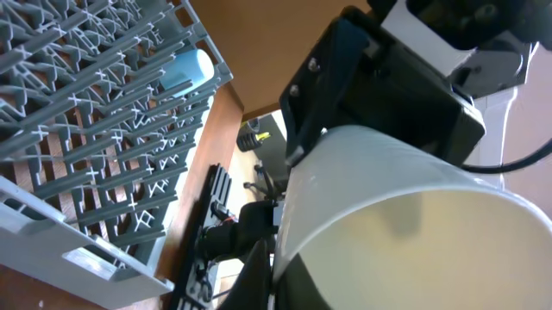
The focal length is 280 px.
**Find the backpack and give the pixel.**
not in view

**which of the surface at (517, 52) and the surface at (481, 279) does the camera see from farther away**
the surface at (517, 52)

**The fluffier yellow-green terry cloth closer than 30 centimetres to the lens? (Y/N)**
no fluffier yellow-green terry cloth in this image

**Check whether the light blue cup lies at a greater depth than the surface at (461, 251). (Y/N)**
Y

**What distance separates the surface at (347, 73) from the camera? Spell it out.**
fourteen centimetres

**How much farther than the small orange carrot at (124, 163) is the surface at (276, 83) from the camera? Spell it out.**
can't see any small orange carrot

